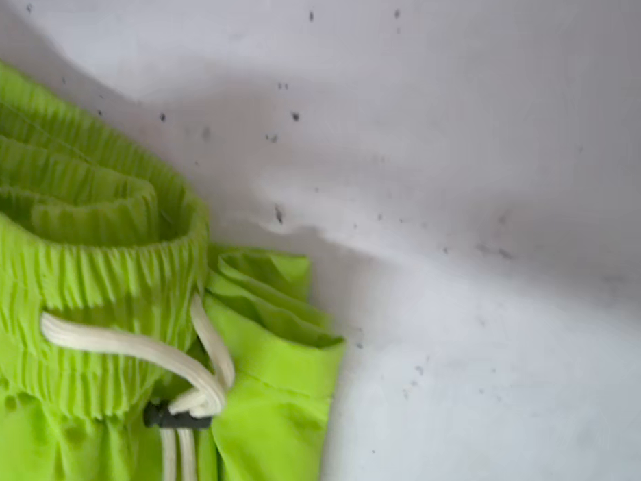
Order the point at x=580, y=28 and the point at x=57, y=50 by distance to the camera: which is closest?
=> the point at x=580, y=28
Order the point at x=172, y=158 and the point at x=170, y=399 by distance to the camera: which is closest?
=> the point at x=170, y=399
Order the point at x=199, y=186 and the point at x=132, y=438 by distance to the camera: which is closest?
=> the point at x=132, y=438
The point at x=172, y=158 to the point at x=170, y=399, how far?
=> 0.088 m
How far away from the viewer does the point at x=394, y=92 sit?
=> 0.165 m
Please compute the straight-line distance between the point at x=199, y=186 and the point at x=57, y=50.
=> 0.086 m
